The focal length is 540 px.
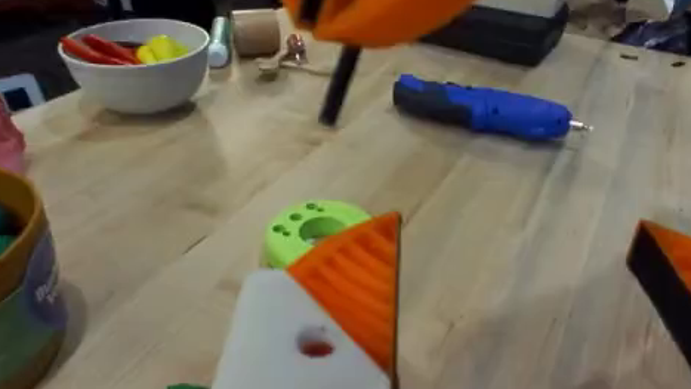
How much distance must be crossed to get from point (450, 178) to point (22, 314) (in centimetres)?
36.2

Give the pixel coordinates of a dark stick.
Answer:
(341, 85)

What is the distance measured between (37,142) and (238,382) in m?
0.537

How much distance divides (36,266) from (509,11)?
70.2 cm

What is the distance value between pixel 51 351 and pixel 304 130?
1.105 ft

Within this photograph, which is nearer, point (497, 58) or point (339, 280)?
point (339, 280)

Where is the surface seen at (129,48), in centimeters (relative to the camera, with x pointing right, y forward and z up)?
(-25.1, 65.6, 17.1)

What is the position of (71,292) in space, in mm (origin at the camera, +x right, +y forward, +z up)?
(-193, 395, -70)

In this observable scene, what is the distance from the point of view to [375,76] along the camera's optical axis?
2.393ft

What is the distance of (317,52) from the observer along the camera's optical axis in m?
0.801

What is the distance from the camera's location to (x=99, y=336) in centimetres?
36.2

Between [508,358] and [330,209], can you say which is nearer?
[508,358]

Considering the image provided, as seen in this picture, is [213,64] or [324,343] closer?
[324,343]

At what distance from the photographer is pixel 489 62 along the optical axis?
30.43 inches

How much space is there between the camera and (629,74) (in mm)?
751

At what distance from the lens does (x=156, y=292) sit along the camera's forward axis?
1.295ft

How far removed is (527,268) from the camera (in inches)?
16.32

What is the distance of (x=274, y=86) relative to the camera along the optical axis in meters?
0.696
